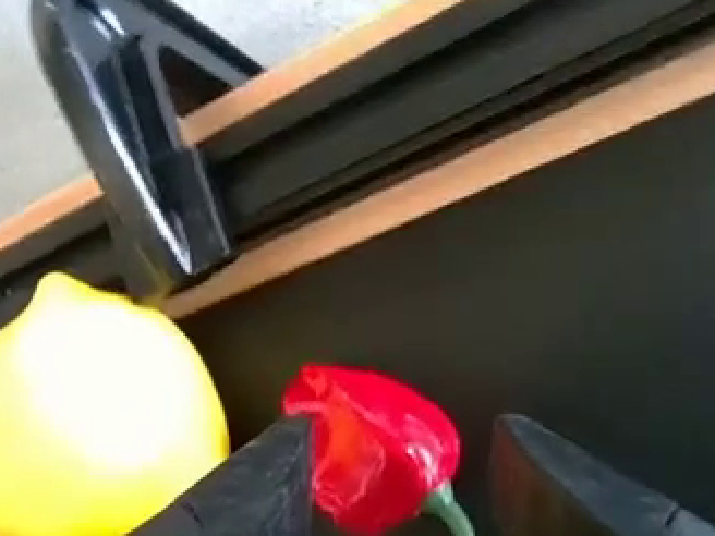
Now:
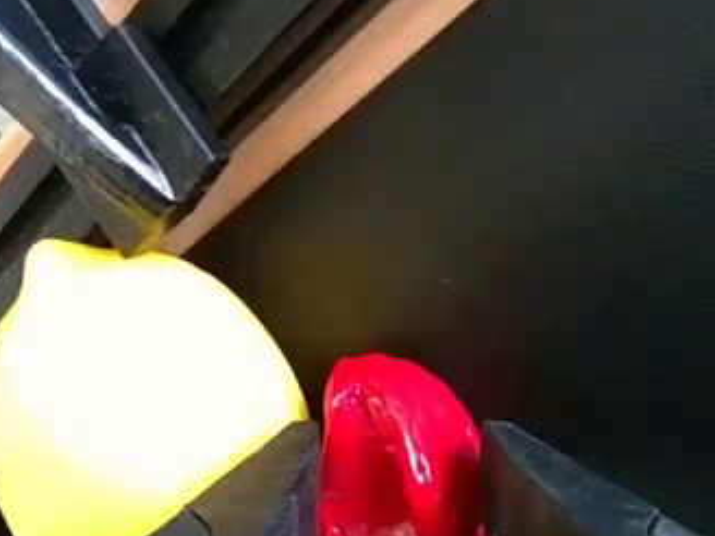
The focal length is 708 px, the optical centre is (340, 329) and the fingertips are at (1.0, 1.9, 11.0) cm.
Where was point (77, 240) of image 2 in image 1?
[90, 284]
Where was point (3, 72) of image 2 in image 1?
[102, 148]
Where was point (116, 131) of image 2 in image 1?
[165, 213]
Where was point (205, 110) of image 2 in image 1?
[230, 221]
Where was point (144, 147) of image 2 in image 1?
[181, 230]
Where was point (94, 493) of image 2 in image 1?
[61, 468]
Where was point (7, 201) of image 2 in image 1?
[49, 238]
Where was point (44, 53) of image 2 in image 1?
[134, 146]
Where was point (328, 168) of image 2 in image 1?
[307, 288]
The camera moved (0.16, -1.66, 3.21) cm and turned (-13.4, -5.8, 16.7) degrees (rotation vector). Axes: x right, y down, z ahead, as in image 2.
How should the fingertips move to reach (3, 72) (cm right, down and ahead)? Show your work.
Match in image 1: (102, 148)
Lens distortion: small
Corrected for the turn = (102, 148) rotated by (13.4, 5.8, -16.7) degrees = (95, 41)
Shift in x = 95 - 3 = 92 px
Pixels from centre = 95 - 340 = -245 px
Depth = (focal length * move right - pixels from centre * move ahead) / shift = (708 * 0.16 - (-245) * 3.21) / 92 = (113.28 - (-786.45)) / 92 = 899.73 / 92 = 9.8 cm
Right of the camera = (x - centre x) * depth / focal length = (3 - 340) * 9.8 / 708 = -4.7 cm
Down from the camera = (y - centre y) * depth / focal length = (72 - 329) * 9.8 / 708 = -3.6 cm
From the fingertips = (right, down, depth) - fingertips = (-4.7, -3.6, 9.8) - (1.0, 1.9, 11.0) = (-5.7, -5.5, -1.2) cm
Between the fingers? no
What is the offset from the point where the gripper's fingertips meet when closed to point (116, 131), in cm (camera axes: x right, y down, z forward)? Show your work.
Match in image 1: (165, 213)
Lens distortion: small
Corrected for the turn = (165, 213) rotated by (13.4, 5.8, -16.7) degrees = (179, 89)
Shift in x = 179 - 116 = 63 px
Pixels from centre = 179 - 340 = -161 px
Depth = (focal length * move right - pixels from centre * move ahead) / shift = (708 * 0.16 - (-161) * 3.21) / 63 = (113.28 - (-516.81)) / 63 = 630.09 / 63 = 10.0 cm
Right of the camera = (x - centre x) * depth / focal length = (116 - 340) * 10.0 / 708 = -3.2 cm
Down from the camera = (y - centre y) * depth / focal length = (131 - 329) * 10.0 / 708 = -2.8 cm
From the fingertips = (right, down, depth) - fingertips = (-3.2, -2.8, 10.0) - (1.0, 1.9, 11.0) = (-4.2, -4.7, -1.0) cm
Between the fingers? no
